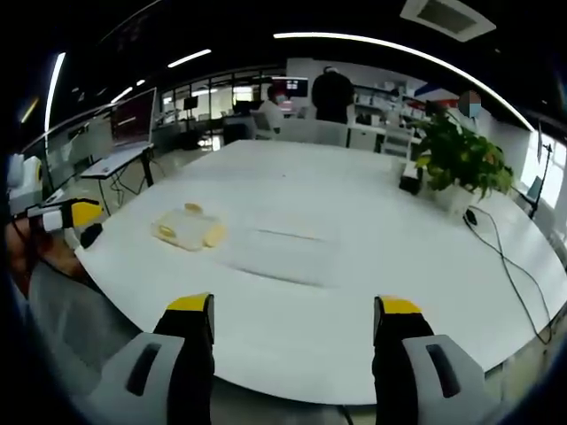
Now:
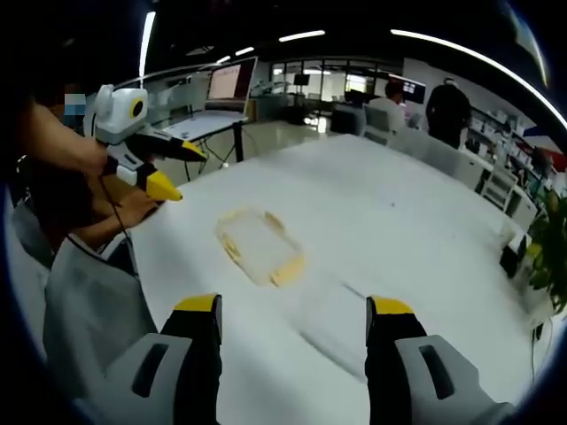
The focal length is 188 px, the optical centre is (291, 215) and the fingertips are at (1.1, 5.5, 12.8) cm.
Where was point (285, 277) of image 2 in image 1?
[214, 240]
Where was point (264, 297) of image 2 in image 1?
[202, 257]
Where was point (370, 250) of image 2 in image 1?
[276, 207]
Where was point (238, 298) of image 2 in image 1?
[183, 265]
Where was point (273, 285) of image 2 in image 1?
[207, 248]
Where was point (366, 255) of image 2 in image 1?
[273, 210]
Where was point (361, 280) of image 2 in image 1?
[275, 225]
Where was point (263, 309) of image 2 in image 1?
[204, 264]
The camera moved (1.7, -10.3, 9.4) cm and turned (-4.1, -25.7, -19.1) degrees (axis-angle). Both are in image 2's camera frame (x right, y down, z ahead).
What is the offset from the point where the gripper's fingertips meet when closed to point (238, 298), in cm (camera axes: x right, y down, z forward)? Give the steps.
In image 1: (183, 265)
Lens distortion: too large to triangulate
Depth by eye ≈ 25.4 cm
Right of the camera ≈ -8.0 cm
Down from the camera ≈ 12.5 cm
Offset = (right, down, depth) - fingertips = (-8.0, 12.5, 25.4) - (1.1, 5.5, 12.8) = (-9.1, 7.0, 12.6) cm
If I closed now, would that point be between the fingertips? no
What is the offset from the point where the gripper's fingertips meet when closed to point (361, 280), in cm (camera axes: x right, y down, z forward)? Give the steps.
In image 1: (275, 225)
Lens distortion: too large to triangulate
Depth by eye ≈ 28.4 cm
Right of the camera ≈ 11.5 cm
Down from the camera ≈ 10.8 cm
Offset = (right, down, depth) - fingertips = (11.5, 10.8, 28.4) - (1.1, 5.5, 12.8) = (10.4, 5.3, 15.6) cm
If I closed now, would that point be between the fingertips? no
